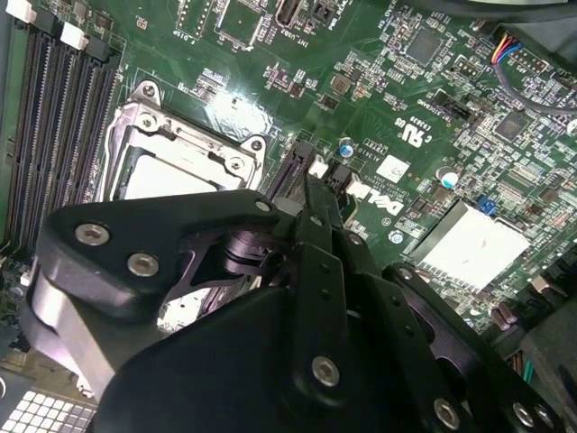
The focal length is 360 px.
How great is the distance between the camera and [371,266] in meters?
0.119

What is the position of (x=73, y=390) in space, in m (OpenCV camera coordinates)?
(-0.147, 0.122, 0.244)

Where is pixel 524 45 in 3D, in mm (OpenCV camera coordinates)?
(101, -71, 150)

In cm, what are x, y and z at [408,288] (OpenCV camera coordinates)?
(3.9, 2.4, 11.4)

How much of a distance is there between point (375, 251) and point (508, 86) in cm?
10.5

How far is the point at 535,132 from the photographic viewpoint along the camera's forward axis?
16.9 cm

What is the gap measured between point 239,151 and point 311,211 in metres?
0.062

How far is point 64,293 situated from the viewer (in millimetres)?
67

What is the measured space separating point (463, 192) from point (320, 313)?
0.467 feet

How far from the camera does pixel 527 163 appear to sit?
177 millimetres

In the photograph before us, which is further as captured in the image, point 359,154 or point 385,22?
point 359,154

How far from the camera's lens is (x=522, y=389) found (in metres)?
0.089

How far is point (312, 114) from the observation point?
16.9cm

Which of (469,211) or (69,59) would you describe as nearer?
(69,59)

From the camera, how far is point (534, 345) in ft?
0.647

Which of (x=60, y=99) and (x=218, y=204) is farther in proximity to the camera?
(x=60, y=99)

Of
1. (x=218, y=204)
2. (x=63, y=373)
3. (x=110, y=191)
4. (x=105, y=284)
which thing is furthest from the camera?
(x=63, y=373)

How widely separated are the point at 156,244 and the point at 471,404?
0.283 feet

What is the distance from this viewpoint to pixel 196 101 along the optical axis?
168 millimetres

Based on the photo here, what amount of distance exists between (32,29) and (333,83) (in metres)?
0.129

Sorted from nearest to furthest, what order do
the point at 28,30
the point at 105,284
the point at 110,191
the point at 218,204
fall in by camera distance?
the point at 105,284 < the point at 218,204 < the point at 28,30 < the point at 110,191

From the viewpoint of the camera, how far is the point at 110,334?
6.5 cm

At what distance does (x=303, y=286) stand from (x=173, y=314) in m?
0.185
